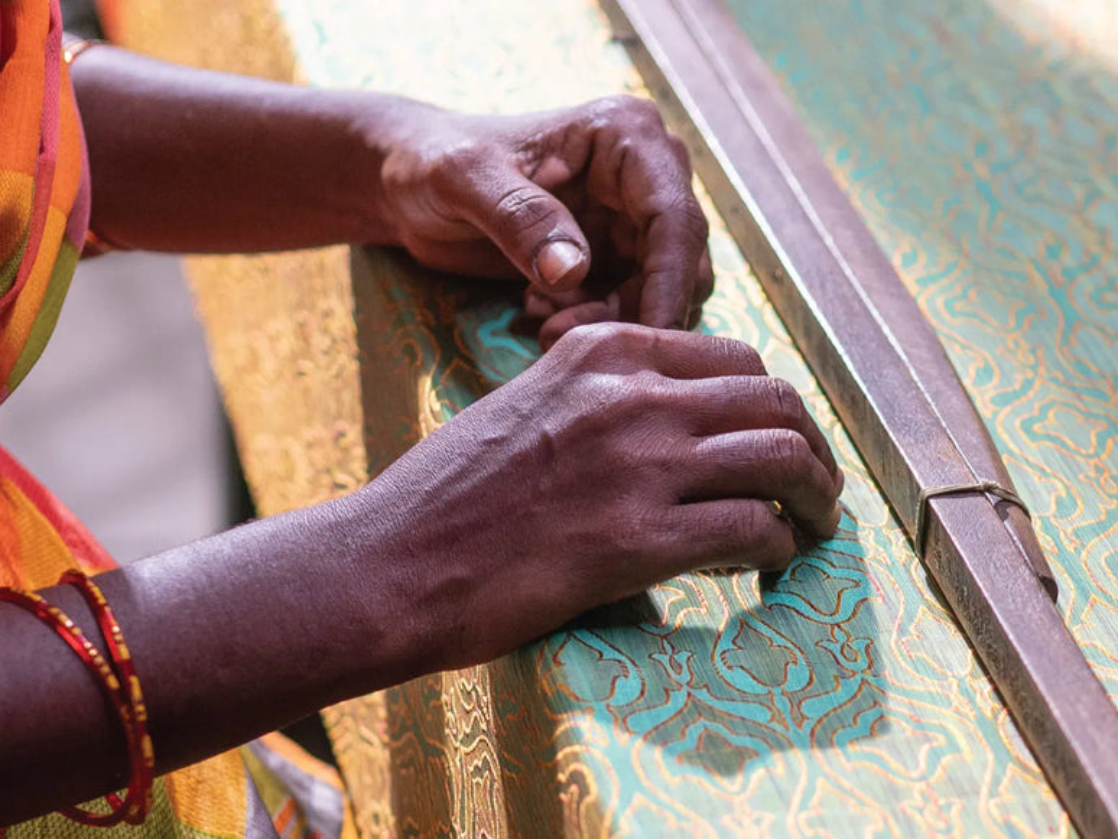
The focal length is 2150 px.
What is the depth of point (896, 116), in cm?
75.4
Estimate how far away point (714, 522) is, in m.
0.555
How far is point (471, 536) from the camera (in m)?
0.551
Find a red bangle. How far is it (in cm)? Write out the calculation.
Position in the image: (127, 696)
Endpoints: (77, 569), (146, 818)
Apparent span = √((146 - 77)² + (818 - 569)²) = 258 px
Physical span ≈ 6.3 cm
Distance = focal length · physical span / apparent span = 2150 · 6.3 / 258 = 52.5 cm
